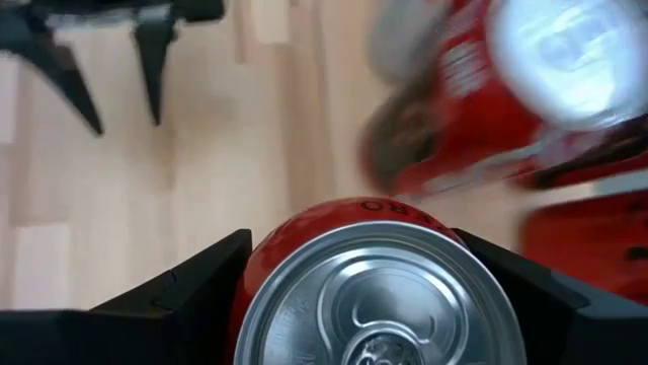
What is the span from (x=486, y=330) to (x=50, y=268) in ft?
1.166

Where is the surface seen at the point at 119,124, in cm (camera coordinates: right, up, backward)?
(-20.1, 6.0, -32.5)

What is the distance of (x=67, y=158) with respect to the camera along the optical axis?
31.0 centimetres

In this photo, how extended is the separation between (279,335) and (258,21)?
0.384 m

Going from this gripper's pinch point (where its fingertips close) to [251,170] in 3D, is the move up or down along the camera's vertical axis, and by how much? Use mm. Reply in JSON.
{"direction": "up", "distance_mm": 33}

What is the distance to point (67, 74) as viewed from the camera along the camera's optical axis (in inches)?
8.98

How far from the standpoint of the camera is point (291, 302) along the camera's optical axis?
0.069 meters

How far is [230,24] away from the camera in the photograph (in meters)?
0.370

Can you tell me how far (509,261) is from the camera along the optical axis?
8.0 cm

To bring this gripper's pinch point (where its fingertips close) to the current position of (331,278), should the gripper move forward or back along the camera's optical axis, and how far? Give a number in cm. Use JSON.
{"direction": "back", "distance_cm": 3.8}

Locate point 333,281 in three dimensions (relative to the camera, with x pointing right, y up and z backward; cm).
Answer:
(0.2, -2.1, -7.1)

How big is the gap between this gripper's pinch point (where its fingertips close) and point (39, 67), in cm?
24.5

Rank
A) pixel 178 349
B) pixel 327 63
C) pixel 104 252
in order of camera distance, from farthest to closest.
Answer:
pixel 327 63 → pixel 104 252 → pixel 178 349

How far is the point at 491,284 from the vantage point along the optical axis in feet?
0.232

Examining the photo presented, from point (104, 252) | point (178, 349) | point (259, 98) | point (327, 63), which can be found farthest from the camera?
point (327, 63)

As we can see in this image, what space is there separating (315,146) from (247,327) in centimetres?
30.1

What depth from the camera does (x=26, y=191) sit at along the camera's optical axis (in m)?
0.298

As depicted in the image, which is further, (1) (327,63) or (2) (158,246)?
(1) (327,63)

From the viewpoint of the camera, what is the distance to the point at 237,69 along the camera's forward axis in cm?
36.1

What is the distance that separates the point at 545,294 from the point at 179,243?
309 mm

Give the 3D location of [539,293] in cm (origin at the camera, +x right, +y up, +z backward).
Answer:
(4.4, -2.2, -6.6)

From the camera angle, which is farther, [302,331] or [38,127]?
[38,127]

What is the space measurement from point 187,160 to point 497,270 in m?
0.312

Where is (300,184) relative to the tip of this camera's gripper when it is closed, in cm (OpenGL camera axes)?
(-3.4, 1.9, -23.8)

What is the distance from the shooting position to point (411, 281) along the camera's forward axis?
0.234 feet

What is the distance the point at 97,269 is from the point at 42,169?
10.7cm

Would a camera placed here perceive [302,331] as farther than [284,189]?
No
